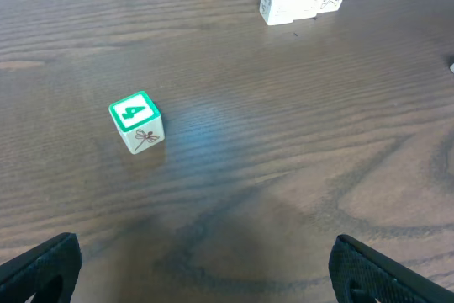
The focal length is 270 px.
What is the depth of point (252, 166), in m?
0.21
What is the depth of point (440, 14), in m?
0.30
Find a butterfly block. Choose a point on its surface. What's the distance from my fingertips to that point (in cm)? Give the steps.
Where the fingertips would meet: at (200, 248), depth ≈ 9.5 cm
Butterfly block: at (134, 112), depth ≈ 19.7 cm
Ahead = object depth − fingertip depth = 19.7 − 9.5 = 10.2 cm
Right of the fingertips ≈ -4.8 cm
Down from the fingertips ≈ -6.2 cm
Straight-line distance = √(ahead² + right² + down²) = √(10.2² + (-4.8)² + (-6.2)²) = 12.9 cm
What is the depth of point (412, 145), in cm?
21.8
